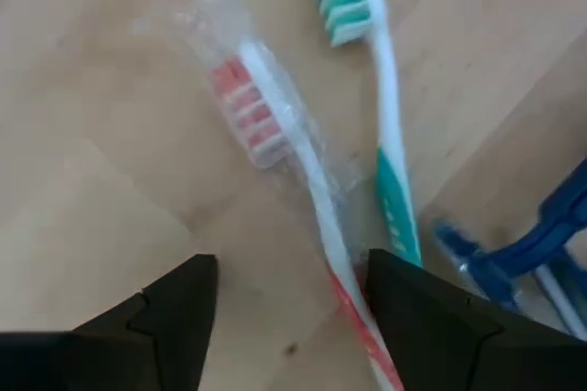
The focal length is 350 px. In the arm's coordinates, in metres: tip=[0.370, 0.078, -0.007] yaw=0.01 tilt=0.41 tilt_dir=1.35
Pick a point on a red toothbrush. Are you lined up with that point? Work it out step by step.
Red toothbrush: pixel (316, 184)
Going straight down, the gripper lands at: (290, 260)
Offset right in the image ≈ 0.006 m
Offset up in the image ≈ 0.023 m
Image right, in the arm's axes = (cos(yaw), sin(yaw)) = (cos(0.01), sin(0.01)) = (1.000, 0.010)
Image up, in the arm's axes = (-sin(yaw), cos(yaw)) = (-0.010, 1.000)
Move = offset right × image right + offset up × image up = 0.006 × (1.000, 0.010) + 0.023 × (-0.010, 1.000) = (0.006, 0.023) m
New position = tip + move = (0.370, 0.078) + (0.006, 0.023) = (0.376, 0.101) m
Length of the move = √(0.006² + 0.023²) = 0.024 m
Lined up (within 0.02 m)? 0.024 ≥ 0.02, so no
